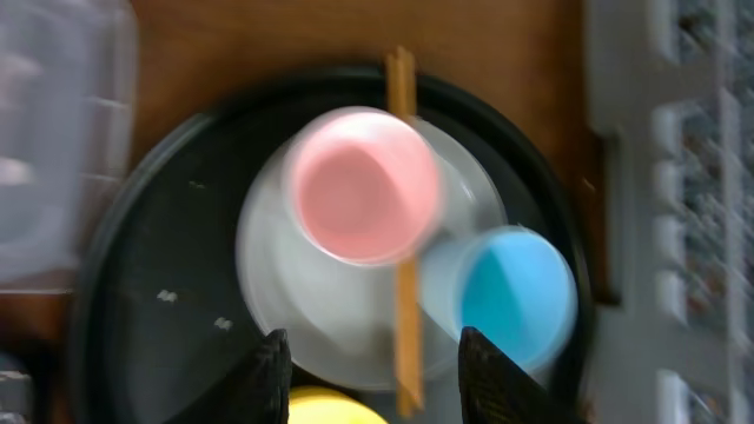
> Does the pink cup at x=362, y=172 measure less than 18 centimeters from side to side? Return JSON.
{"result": true}
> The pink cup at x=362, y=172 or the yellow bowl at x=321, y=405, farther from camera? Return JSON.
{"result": "yellow bowl"}
